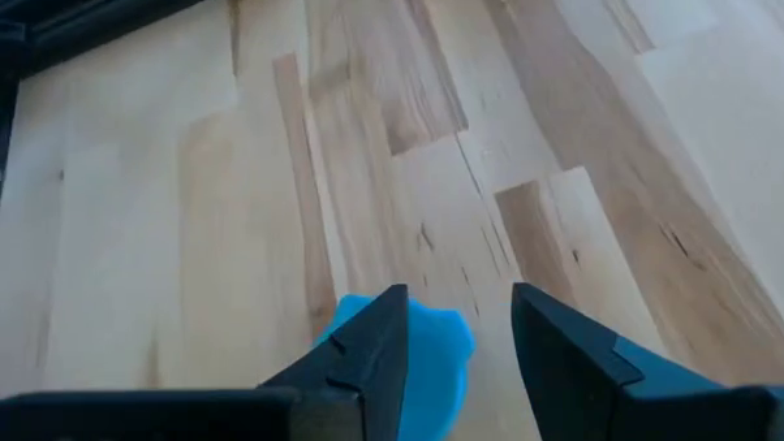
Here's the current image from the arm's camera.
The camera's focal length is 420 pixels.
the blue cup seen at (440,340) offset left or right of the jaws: Left by 0.005 m
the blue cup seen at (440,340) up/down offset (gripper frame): Down by 0.037 m
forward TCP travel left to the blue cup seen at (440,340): 0.034 m
